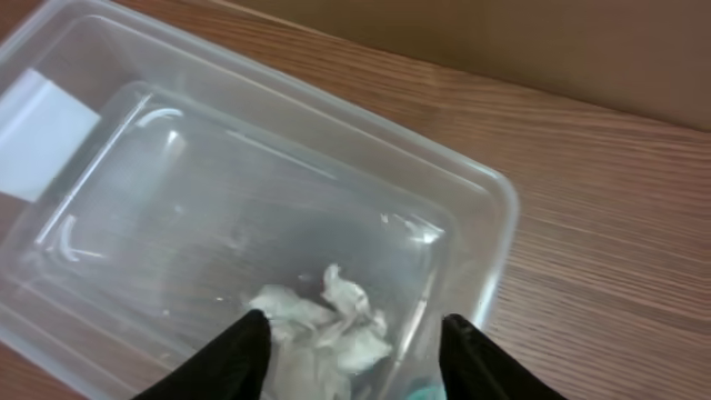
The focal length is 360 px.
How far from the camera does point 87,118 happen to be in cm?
28.2

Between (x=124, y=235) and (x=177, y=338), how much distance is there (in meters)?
0.095

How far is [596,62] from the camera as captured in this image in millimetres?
271

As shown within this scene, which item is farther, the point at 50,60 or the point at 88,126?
the point at 88,126

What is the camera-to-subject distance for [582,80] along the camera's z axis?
292 mm

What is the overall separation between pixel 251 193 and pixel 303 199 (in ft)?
0.144

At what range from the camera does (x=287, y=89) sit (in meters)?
0.215

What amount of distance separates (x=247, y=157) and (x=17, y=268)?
197 mm

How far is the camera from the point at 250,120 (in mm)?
299

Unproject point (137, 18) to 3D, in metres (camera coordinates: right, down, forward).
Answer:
(-0.139, -0.116, 0.226)

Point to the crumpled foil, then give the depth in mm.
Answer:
(323, 317), 265 mm

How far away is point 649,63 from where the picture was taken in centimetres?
25.7

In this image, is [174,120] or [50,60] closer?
[50,60]

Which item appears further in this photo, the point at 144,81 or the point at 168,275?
the point at 144,81

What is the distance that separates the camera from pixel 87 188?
301 millimetres

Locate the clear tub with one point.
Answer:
[489, 211]

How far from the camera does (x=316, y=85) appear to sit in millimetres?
334

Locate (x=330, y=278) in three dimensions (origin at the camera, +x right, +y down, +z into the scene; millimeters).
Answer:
(-20, 59, 276)

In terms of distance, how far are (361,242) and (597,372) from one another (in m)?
0.194
